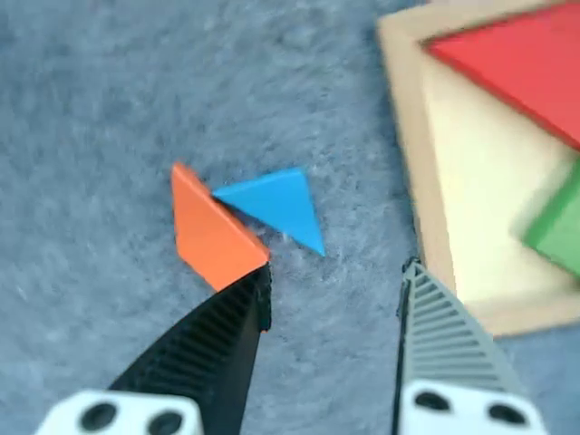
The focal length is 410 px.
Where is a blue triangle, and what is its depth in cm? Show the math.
Position in the image: (276, 204)
Edge pixels: (267, 225), (299, 168)
Apparent size = sqrt((299 - 267)**2 + (225 - 168)**2) = 65 px
True size ~ 2.4 cm
Distance = focal length * true size / apparent size = 410 * 2.4 / 65 = 15.1 cm
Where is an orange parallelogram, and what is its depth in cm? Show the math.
Position in the image: (212, 230)
Edge pixels: (178, 254), (225, 208)
Apparent size = sqrt((225 - 178)**2 + (254 - 208)**2) = 66 px
True size ~ 2.5 cm
Distance = focal length * true size / apparent size = 410 * 2.5 / 66 = 15.5 cm
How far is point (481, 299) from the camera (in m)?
0.165
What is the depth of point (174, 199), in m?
0.151
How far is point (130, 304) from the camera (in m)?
0.172
